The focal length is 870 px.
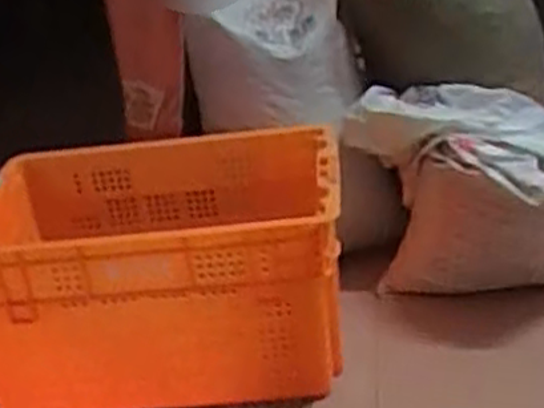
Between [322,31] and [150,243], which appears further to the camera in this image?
[322,31]

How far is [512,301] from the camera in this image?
1.632m

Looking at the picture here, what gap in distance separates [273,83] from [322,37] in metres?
0.128

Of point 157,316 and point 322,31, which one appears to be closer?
point 157,316

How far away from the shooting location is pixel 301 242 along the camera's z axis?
122.1 centimetres

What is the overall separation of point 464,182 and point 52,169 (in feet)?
2.394

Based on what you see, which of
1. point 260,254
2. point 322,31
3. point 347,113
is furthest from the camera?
point 347,113

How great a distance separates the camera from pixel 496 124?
1.626 metres

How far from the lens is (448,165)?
1482mm

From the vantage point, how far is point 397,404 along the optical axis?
1449mm

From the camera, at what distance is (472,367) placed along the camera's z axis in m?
1.422

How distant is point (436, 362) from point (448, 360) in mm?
25

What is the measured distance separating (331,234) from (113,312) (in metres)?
0.339

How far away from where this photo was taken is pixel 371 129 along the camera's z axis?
5.216ft

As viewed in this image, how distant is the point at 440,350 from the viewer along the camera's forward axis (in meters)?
1.458

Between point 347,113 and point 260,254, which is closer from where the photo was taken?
point 260,254

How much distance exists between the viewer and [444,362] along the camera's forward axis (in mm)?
1446

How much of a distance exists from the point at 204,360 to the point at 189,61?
1.775 ft

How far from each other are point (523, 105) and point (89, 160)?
0.791 metres

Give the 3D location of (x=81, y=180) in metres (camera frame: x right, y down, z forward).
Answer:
(-0.336, -0.042, 1.539)

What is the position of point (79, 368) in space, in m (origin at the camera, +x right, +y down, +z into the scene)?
(-0.295, 0.252, 1.328)

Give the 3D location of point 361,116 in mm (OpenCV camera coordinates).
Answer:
(161, -158, 1581)

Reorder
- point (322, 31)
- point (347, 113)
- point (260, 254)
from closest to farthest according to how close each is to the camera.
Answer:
point (260, 254) < point (322, 31) < point (347, 113)
